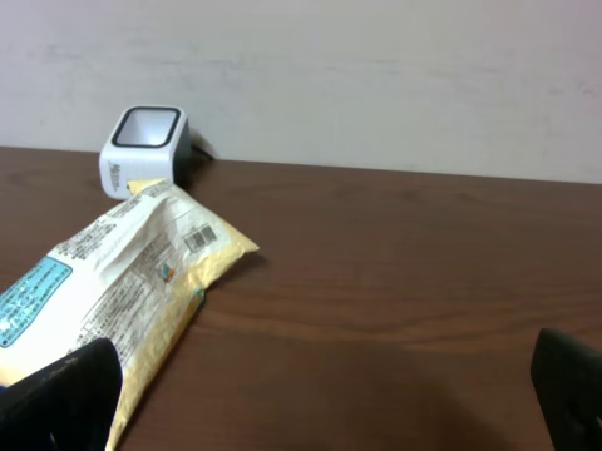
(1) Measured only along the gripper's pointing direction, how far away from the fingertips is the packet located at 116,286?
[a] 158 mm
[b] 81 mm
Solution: a
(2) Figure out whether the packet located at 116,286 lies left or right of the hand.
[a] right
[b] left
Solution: b
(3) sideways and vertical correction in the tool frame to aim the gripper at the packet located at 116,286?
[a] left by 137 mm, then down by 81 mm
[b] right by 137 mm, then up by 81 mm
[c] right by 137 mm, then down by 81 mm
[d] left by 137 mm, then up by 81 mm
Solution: a
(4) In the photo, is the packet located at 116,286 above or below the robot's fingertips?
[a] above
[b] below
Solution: a
